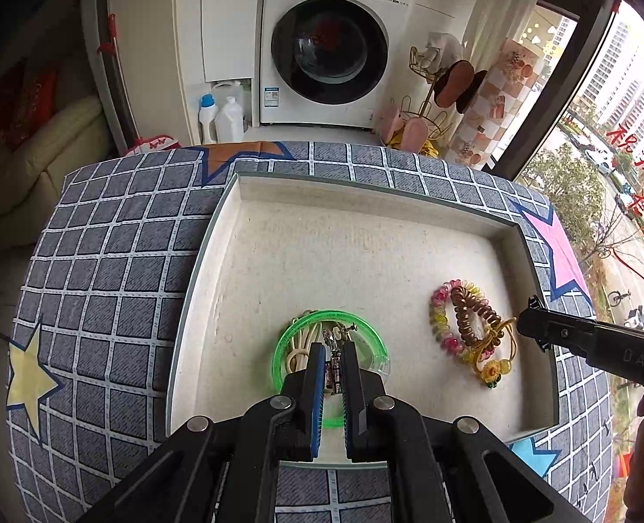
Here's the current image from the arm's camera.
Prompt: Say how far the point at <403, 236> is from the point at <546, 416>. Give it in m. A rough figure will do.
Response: 0.22m

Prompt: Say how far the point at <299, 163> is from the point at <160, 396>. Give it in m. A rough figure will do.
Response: 0.25m

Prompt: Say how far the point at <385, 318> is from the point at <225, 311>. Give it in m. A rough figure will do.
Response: 0.12m

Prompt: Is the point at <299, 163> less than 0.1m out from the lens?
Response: No

